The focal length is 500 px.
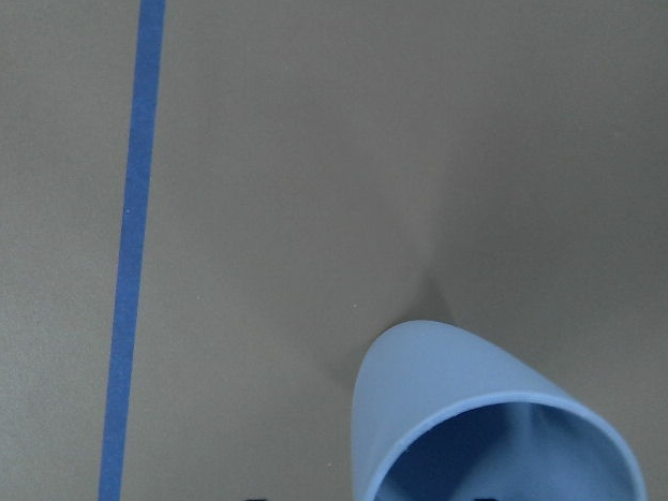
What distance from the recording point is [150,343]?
22.5 cm

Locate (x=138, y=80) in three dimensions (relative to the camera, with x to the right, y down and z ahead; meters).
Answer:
(-0.081, -0.070, 0.207)

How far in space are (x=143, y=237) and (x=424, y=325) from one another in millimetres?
129

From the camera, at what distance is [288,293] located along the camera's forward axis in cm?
22.5

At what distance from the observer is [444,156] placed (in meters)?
0.22

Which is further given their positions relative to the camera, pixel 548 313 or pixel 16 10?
pixel 548 313

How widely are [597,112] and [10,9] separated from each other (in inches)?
9.88

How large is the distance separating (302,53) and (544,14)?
0.10 m

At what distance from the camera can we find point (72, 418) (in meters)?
0.23

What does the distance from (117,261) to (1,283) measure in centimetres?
5.1

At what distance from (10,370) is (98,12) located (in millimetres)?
160

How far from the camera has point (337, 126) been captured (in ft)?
0.71

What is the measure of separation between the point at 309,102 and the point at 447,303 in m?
0.11

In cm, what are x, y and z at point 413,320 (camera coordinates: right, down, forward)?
(3.7, 3.2, 23.0)

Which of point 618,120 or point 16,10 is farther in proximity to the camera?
point 618,120

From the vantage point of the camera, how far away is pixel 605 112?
0.22m

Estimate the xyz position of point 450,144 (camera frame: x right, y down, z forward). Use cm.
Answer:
(5.1, -4.7, 21.9)

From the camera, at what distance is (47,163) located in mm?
210

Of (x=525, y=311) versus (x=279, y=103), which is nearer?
(x=279, y=103)

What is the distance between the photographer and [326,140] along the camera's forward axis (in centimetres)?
21.6

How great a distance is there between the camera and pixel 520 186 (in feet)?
0.73
